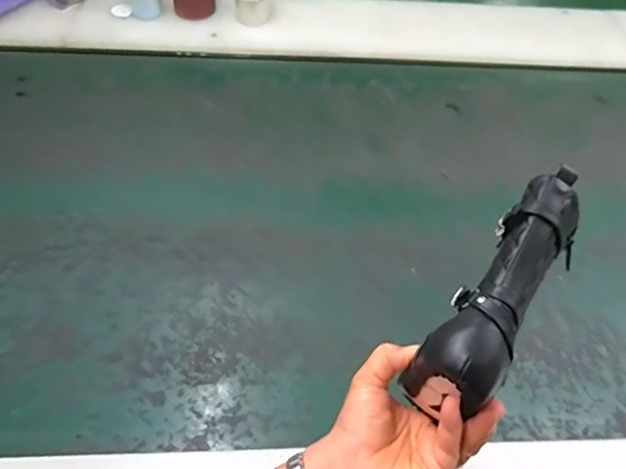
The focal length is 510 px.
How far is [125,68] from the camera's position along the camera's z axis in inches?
44.81

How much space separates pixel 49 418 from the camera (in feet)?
2.322

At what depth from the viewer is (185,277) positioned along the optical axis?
0.833 metres

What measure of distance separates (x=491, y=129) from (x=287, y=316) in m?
0.585

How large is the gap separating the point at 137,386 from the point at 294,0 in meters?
0.928

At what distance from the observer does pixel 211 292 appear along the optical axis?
0.814 metres

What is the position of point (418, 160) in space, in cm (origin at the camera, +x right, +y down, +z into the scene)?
(20.9, -15.0, 99.7)

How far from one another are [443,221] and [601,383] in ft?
1.072

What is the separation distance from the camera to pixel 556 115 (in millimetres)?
1097

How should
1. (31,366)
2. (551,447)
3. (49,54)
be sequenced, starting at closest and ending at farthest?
1. (551,447)
2. (31,366)
3. (49,54)

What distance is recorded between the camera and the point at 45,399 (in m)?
0.727

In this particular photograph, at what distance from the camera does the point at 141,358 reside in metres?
0.757

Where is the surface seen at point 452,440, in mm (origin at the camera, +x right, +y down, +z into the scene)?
(95, 136, 367)

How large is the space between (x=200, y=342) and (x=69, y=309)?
0.698 ft

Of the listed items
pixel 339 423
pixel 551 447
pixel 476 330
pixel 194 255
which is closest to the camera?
pixel 476 330

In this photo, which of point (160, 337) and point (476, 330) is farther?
point (160, 337)

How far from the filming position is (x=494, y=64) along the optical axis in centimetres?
119.2

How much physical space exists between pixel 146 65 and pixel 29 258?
1.693 feet

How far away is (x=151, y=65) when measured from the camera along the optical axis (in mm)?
1136

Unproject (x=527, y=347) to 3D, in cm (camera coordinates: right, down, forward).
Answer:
(31.7, 16.2, 77.8)

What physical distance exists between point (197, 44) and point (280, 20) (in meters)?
0.215

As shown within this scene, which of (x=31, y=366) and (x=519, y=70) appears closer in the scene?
(x=31, y=366)
